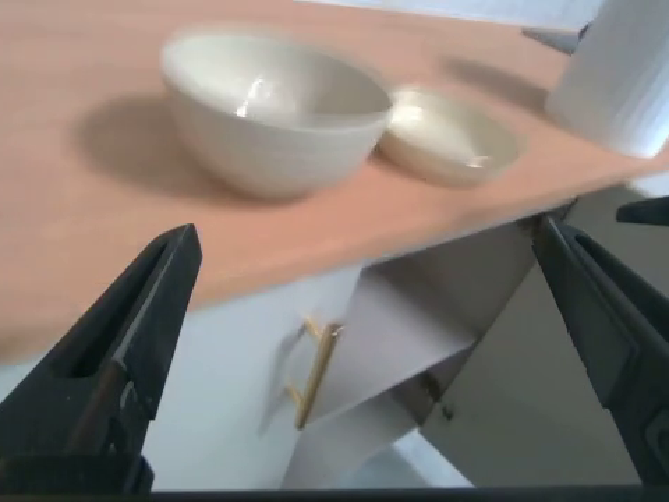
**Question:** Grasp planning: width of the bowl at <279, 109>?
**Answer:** 0.13 m

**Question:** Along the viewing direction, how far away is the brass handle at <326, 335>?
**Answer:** 0.36 m

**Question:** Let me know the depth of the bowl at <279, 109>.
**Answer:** 0.37 m

